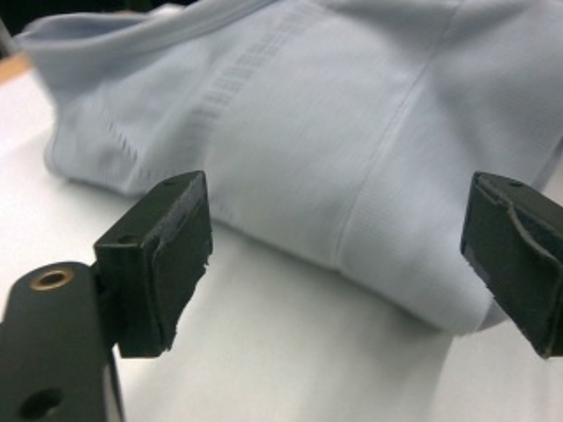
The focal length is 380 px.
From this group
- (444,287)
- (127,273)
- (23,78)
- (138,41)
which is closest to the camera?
(127,273)

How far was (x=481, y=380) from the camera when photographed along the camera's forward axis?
160 mm

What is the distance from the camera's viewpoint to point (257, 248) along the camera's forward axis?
0.734ft

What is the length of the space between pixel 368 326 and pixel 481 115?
4.37 inches

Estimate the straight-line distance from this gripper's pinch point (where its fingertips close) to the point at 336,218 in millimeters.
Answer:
66

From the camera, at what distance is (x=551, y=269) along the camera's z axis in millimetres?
74

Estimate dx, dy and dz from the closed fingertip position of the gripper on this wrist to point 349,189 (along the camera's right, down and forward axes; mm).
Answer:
(17, -5, 60)

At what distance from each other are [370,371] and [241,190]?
0.107 m

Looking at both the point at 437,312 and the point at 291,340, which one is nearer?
the point at 437,312

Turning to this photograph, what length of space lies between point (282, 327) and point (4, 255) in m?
0.171

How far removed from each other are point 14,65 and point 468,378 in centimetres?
54.3

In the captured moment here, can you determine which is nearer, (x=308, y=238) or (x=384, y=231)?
(x=384, y=231)

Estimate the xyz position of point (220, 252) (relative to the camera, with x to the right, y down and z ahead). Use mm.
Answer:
(-34, 24, 224)

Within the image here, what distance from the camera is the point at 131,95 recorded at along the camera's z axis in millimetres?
234

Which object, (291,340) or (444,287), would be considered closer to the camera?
(444,287)

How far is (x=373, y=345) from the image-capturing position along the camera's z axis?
0.580 ft

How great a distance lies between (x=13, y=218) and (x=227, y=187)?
0.152m

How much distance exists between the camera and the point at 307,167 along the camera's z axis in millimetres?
177

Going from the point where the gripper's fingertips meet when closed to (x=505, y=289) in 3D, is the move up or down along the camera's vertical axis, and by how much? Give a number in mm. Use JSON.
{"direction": "down", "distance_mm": 24}

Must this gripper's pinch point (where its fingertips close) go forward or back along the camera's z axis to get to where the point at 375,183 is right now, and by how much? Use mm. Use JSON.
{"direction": "forward", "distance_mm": 56}

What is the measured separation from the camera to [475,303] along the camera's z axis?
0.479 ft

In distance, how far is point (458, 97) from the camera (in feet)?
0.544

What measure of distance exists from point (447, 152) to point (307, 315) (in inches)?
4.06

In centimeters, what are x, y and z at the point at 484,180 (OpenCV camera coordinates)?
(5.8, -0.9, 10.4)

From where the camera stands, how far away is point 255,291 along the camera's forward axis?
0.668ft

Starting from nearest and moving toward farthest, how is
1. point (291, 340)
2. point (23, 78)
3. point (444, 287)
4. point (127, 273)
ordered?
point (127, 273)
point (444, 287)
point (291, 340)
point (23, 78)

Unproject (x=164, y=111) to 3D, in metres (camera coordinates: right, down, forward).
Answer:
(-0.066, -0.056, 0.222)
